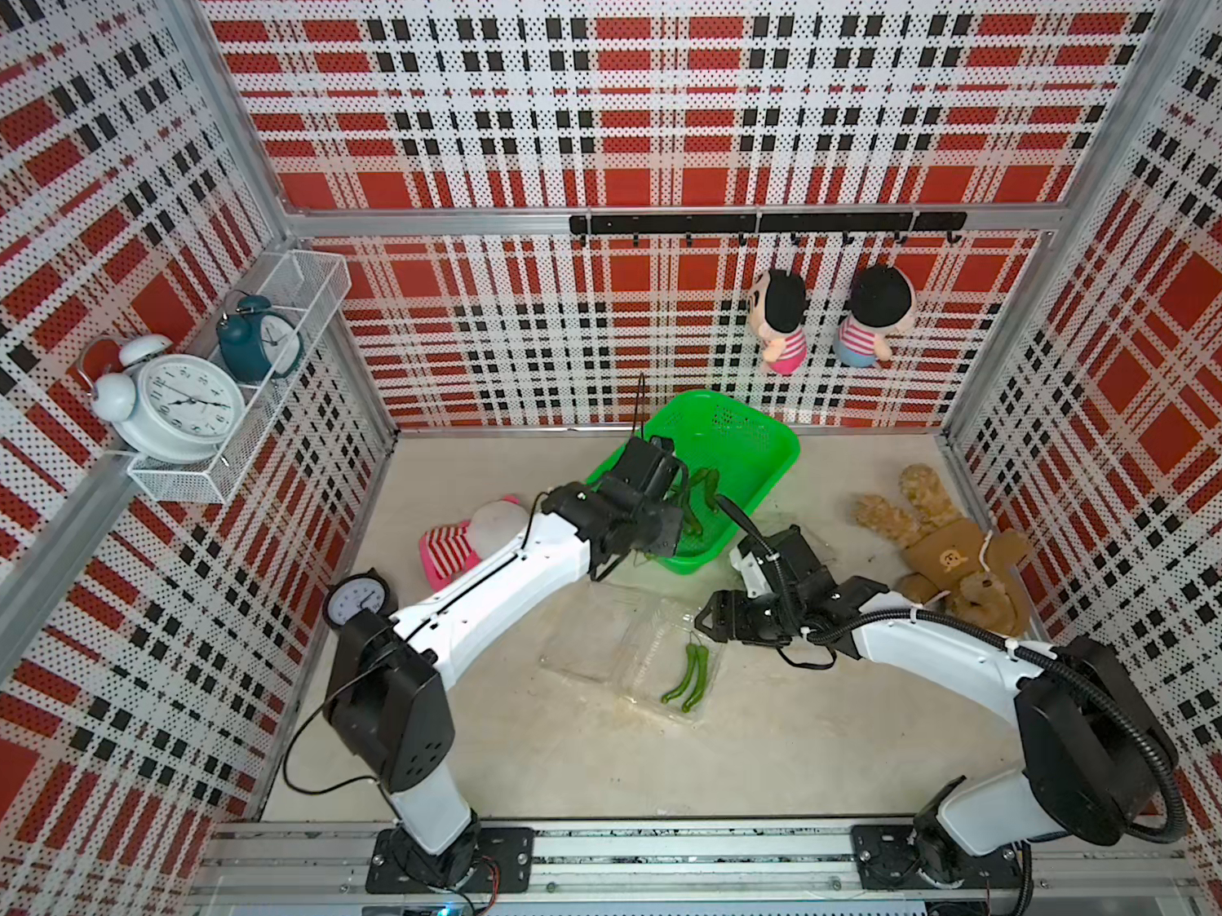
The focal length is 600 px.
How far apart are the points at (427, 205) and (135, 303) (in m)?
0.407
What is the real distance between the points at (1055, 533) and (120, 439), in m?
1.273
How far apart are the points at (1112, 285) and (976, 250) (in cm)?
20.1
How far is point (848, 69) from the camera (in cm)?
77.7
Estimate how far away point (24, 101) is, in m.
0.550
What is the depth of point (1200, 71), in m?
0.719
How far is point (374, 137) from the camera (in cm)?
83.7
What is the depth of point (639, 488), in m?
0.635
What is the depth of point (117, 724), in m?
0.640
